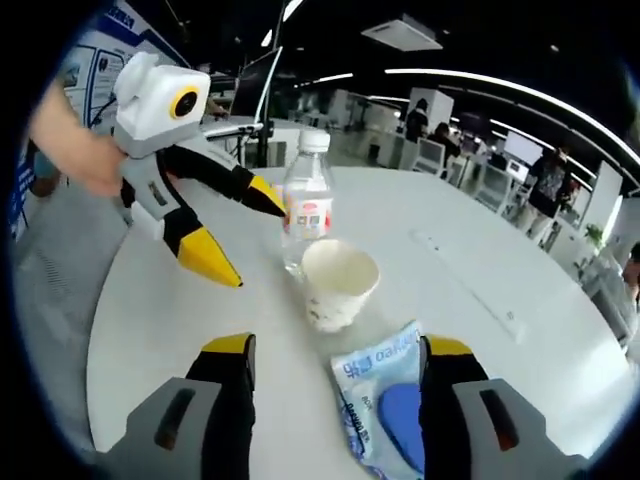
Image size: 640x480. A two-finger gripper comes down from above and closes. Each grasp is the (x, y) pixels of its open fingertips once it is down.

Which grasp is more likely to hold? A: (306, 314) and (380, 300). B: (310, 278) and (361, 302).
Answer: A

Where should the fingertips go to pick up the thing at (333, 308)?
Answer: [[290, 280], [379, 299]]

